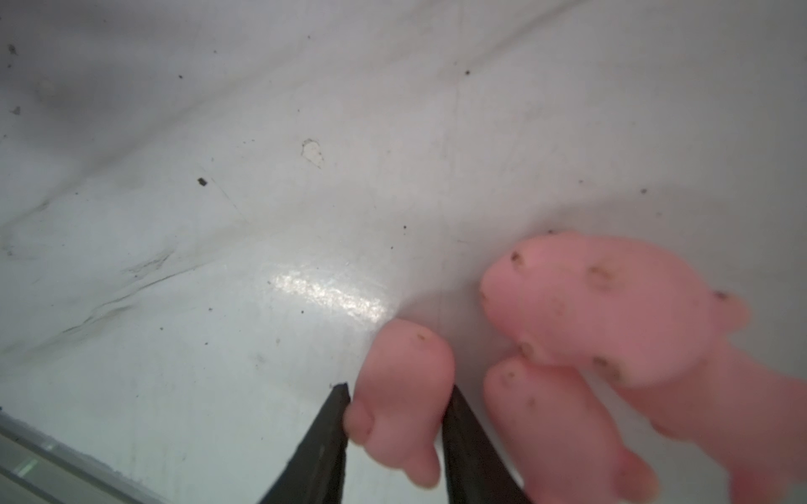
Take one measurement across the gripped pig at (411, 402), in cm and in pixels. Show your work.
Physical size ~ 2.7 cm
Edge pixels: (353, 394), (444, 408)
Apparent size = sqrt((444 - 353)**2 + (408 - 394)**2) = 92 px
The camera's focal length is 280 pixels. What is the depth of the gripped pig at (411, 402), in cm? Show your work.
Distance = focal length * physical size / apparent size = 280 * 2.7 / 92 = 8.2 cm
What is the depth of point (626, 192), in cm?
8.3
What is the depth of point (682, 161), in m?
0.079
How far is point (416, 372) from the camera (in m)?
0.079
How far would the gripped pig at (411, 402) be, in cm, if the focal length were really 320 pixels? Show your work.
Distance = focal length * physical size / apparent size = 320 * 2.7 / 92 = 9.4 cm
